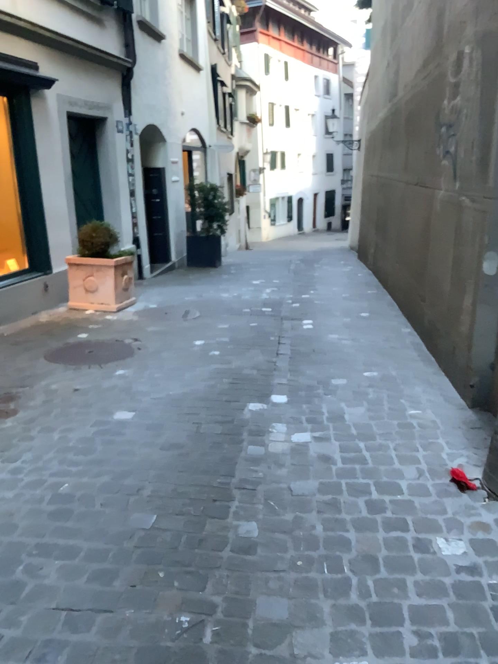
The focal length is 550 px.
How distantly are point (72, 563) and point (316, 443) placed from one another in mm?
1301

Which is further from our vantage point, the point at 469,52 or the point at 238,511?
the point at 469,52

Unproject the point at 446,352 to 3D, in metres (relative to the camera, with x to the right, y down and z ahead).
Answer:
(1.21, 0.17, 3.38)

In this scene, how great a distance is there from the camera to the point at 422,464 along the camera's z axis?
2463 millimetres

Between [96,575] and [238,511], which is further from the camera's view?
[238,511]

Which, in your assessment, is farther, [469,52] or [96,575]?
[469,52]

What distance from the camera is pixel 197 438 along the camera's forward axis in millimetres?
2820

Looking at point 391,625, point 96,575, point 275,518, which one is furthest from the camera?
point 275,518

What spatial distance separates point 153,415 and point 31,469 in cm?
78

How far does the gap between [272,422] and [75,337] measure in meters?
2.39

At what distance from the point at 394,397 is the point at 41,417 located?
6.62 ft

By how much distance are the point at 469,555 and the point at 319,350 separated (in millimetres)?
2511

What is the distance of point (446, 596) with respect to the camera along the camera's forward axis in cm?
168

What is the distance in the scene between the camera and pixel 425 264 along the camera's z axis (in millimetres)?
4258

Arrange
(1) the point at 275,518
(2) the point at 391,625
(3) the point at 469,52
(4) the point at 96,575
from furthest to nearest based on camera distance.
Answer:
(3) the point at 469,52, (1) the point at 275,518, (4) the point at 96,575, (2) the point at 391,625

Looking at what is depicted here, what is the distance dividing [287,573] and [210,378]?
1.99 m

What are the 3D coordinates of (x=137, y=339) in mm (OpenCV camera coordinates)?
(-928, 127, 4656)

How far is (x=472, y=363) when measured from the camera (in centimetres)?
296

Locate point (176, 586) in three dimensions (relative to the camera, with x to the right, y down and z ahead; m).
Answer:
(-0.23, 0.82, 1.75)

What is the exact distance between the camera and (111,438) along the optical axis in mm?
2803

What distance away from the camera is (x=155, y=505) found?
2197 mm

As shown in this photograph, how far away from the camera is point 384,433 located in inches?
110

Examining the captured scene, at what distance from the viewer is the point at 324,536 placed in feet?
6.55
